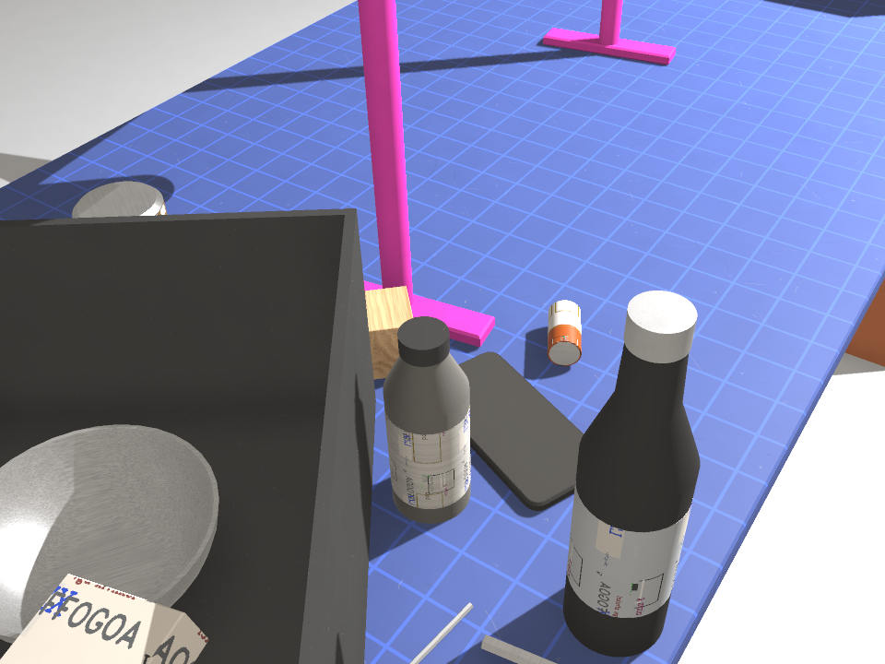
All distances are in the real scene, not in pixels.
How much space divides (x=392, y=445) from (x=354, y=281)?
105mm

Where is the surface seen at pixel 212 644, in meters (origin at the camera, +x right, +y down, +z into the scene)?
(-0.134, 0.182, 0.547)

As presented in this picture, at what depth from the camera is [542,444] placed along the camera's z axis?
25.68 inches

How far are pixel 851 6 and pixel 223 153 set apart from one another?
2.788ft

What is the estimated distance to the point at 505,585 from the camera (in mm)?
575

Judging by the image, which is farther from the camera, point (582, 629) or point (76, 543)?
point (76, 543)

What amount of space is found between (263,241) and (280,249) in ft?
0.040

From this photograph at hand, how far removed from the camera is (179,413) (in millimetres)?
692

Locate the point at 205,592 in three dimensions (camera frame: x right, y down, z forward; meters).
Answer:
(-0.145, 0.159, 0.574)

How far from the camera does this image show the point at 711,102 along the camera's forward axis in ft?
3.438

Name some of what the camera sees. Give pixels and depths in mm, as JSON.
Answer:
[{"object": "bowl", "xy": [103, 517], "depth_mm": 611}, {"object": "battery", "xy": [564, 333], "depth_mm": 714}]

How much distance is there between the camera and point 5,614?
54.1 cm

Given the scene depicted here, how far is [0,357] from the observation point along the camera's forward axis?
65.6 centimetres

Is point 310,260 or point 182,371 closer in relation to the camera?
point 310,260

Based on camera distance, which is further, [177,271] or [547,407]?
[547,407]

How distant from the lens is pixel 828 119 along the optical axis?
101.2 centimetres

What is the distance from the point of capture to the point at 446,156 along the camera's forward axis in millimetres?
973

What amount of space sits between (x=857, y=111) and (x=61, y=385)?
33.67 inches
